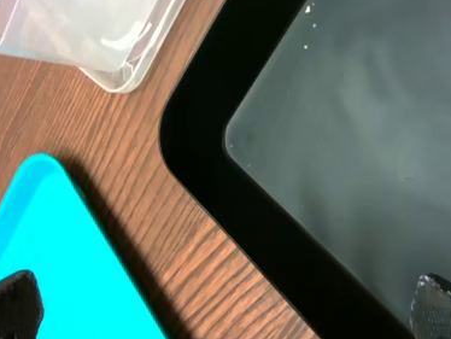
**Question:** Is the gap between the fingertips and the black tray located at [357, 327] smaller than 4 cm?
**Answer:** no

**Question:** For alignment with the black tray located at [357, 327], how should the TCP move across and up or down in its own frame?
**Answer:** 5.3 cm to the right and 5.8 cm down

